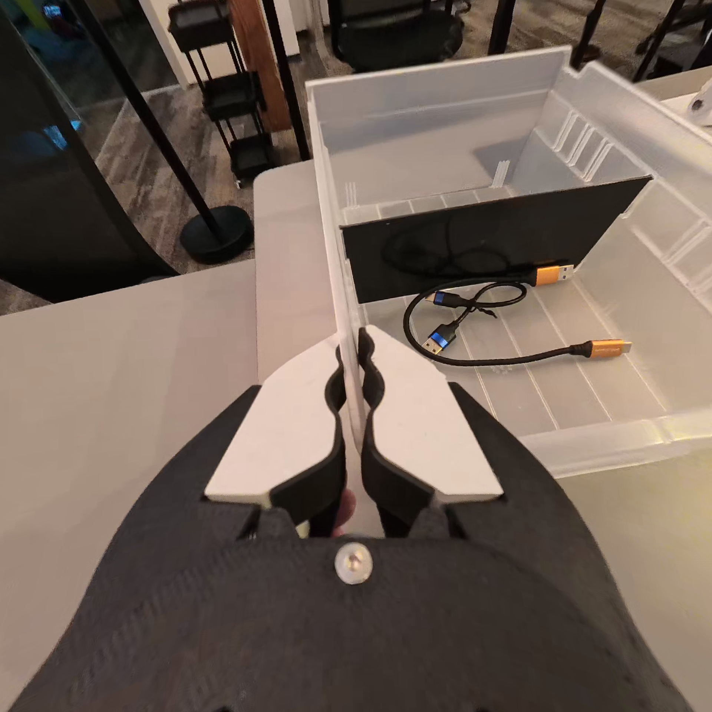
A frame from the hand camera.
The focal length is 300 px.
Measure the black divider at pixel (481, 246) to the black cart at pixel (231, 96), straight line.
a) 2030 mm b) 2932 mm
a
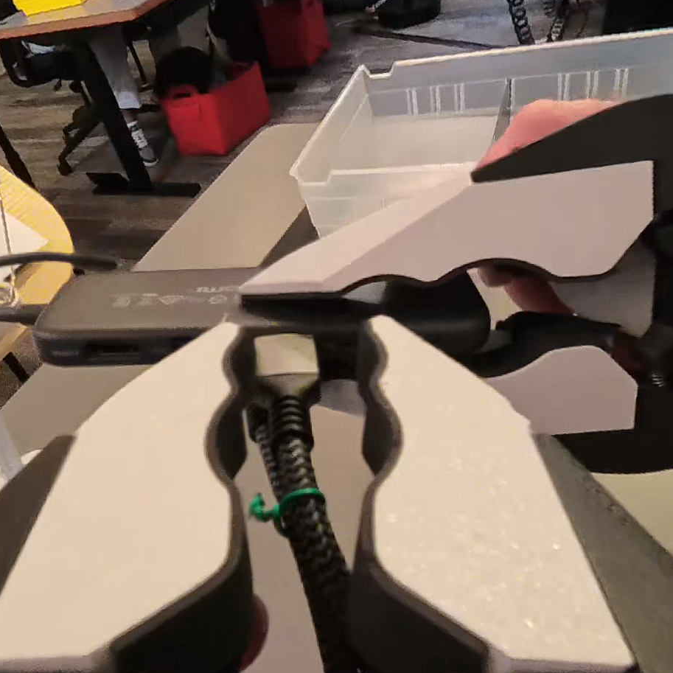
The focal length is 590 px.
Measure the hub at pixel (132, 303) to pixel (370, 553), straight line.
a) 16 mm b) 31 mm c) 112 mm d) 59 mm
c
